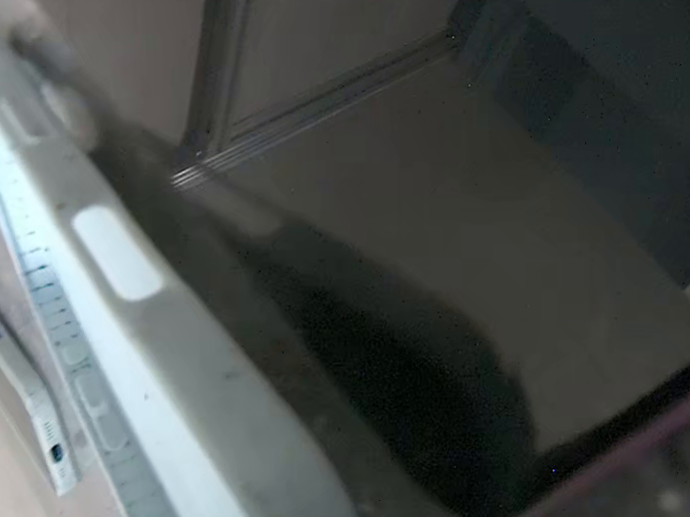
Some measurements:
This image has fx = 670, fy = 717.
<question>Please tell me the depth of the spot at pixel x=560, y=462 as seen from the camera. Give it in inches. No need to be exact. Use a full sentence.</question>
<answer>Measured from the camera, the spot at pixel x=560, y=462 is 3 inches away.</answer>
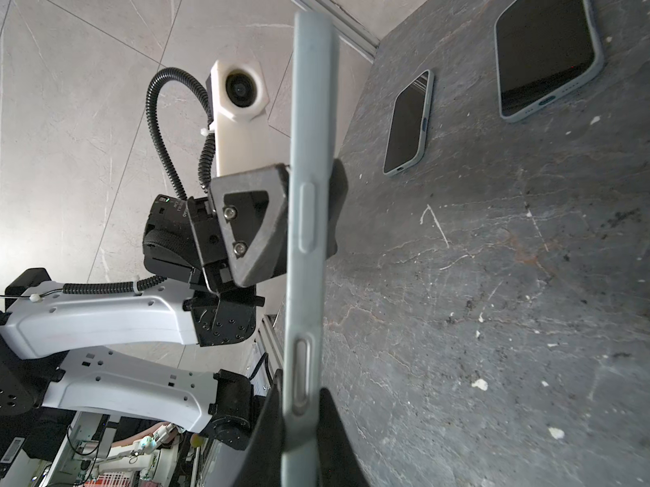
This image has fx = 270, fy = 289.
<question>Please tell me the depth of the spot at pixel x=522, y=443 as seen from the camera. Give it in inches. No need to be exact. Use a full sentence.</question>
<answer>Measured from the camera, the spot at pixel x=522, y=443 is 8 inches away.</answer>
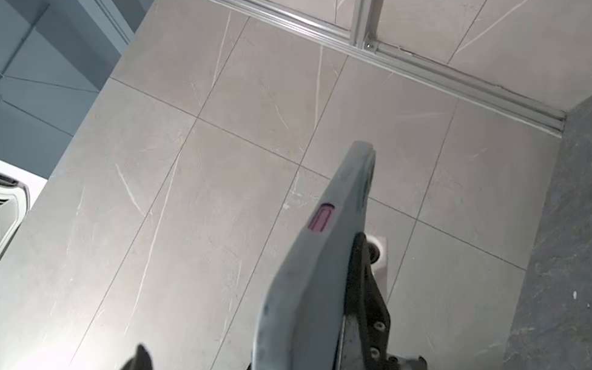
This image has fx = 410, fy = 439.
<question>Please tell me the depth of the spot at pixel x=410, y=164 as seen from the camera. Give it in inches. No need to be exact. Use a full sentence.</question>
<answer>Measured from the camera, the spot at pixel x=410, y=164 is 33 inches away.</answer>
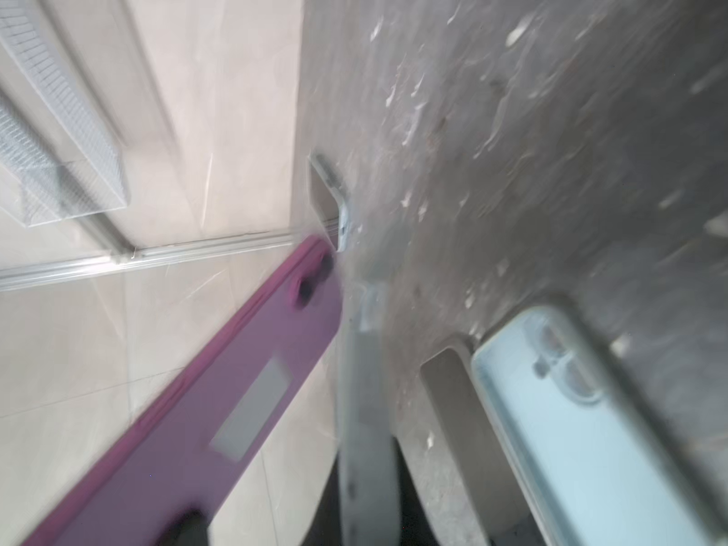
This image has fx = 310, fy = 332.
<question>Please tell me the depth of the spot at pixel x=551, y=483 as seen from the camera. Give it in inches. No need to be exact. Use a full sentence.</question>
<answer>Measured from the camera, the spot at pixel x=551, y=483 is 6 inches away.</answer>
